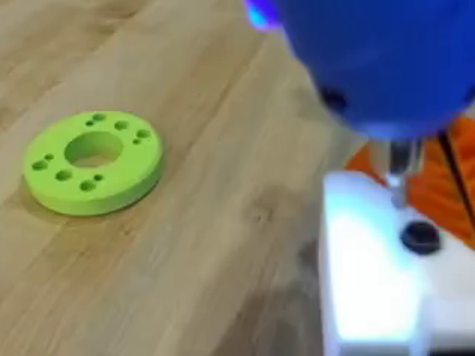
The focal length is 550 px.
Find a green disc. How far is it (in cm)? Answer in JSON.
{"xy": [93, 156], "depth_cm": 38.6}
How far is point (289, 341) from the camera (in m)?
0.295
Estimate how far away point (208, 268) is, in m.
0.326
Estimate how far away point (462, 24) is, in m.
0.083
